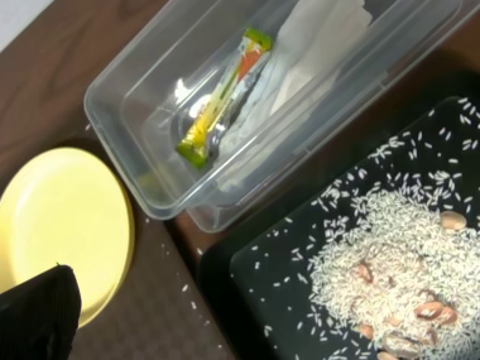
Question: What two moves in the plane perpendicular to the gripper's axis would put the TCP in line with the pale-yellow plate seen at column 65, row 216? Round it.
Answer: left 23 cm, down 17 cm

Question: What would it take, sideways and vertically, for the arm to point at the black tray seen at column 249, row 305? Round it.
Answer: left 2 cm, down 20 cm

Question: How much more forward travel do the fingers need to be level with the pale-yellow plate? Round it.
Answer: 30 cm

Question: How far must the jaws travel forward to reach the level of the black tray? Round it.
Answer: 20 cm

